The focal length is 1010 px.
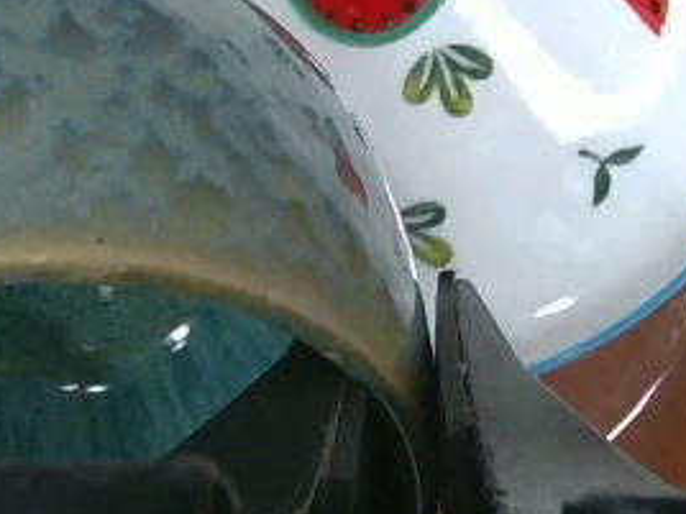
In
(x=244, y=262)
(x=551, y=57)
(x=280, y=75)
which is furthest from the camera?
(x=551, y=57)

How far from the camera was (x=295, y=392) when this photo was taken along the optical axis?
0.098 meters

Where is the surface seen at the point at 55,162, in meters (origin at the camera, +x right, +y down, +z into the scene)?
(-0.027, -0.009, 0.097)

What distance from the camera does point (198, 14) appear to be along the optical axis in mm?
122

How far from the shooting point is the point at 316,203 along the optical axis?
11.3 centimetres

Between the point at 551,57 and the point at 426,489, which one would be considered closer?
the point at 426,489

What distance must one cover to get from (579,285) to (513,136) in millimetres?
41

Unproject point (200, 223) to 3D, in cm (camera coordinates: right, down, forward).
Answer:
(-1.4, -0.3, 10.0)

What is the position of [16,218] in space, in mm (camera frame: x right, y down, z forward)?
(-29, -4, 91)

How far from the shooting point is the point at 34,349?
0.180 meters

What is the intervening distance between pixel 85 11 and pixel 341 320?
0.045 meters

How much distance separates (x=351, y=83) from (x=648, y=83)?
2.84 inches

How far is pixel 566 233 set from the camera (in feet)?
0.815

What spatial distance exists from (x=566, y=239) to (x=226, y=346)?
0.106 meters

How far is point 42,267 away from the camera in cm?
9.0

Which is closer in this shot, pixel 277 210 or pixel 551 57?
pixel 277 210

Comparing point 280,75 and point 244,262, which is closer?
point 244,262

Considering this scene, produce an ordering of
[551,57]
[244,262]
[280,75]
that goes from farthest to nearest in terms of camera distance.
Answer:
[551,57] → [280,75] → [244,262]

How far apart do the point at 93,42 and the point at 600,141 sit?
0.162 metres

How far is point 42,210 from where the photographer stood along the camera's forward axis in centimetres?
9.3

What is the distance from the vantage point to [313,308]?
0.338 feet

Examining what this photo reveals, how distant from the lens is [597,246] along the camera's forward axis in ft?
0.812

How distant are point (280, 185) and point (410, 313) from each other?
23mm
